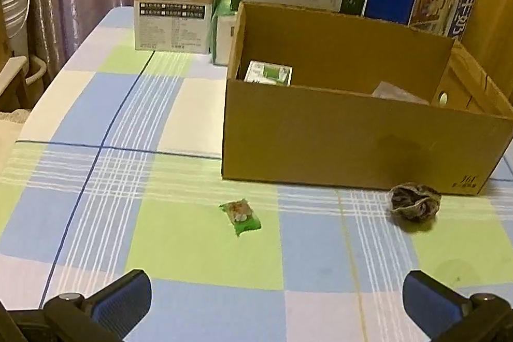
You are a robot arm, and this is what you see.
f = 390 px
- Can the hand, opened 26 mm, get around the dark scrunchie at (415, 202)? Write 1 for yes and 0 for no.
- 0
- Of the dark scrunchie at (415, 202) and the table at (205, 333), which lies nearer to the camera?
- I'd say the table.
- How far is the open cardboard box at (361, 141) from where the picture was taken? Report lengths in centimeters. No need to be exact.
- The depth is 40 cm.
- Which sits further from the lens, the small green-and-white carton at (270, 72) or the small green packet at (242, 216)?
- The small green-and-white carton is the farther one.
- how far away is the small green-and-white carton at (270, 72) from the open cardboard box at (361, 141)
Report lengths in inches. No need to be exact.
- Approximately 6 in.
